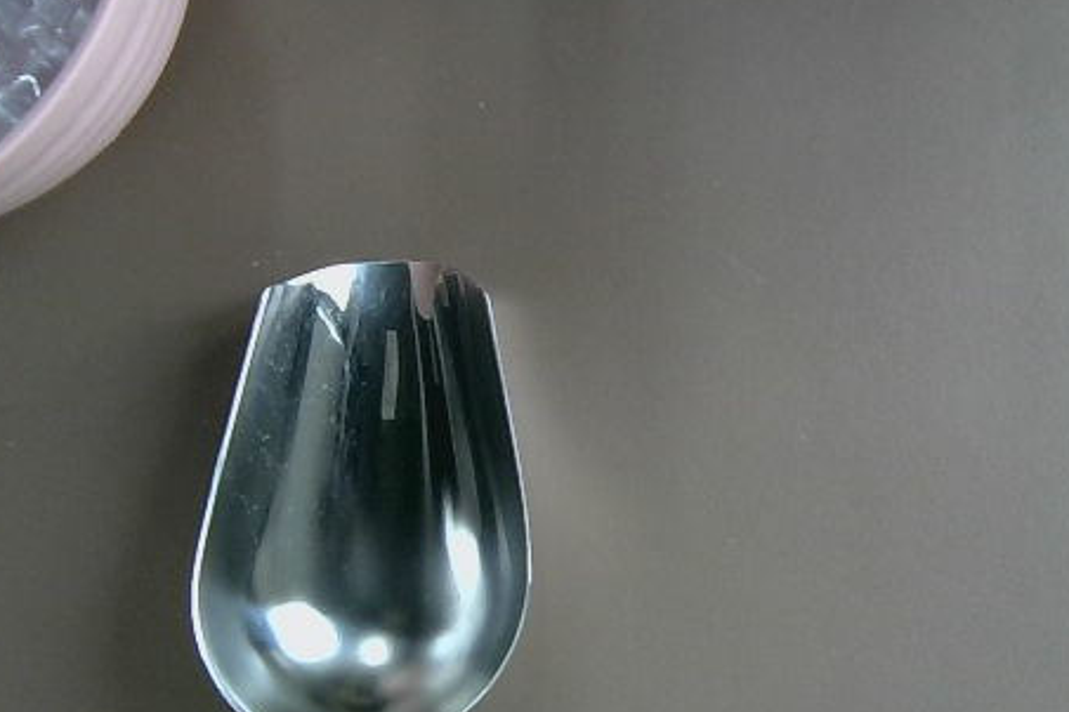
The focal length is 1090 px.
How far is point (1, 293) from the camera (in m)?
0.359
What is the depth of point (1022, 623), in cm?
34.5
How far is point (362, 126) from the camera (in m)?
0.353
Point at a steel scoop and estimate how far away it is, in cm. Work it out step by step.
Position in the image: (364, 543)
Endpoints: (192, 572), (514, 645)
Apparent span = √((514 − 192)² + (645 − 572)²) = 330 px
Physical span ≈ 9.7 cm
Depth = focal length × physical span / apparent span = 1090 × 9.7 / 330 = 32.0 cm
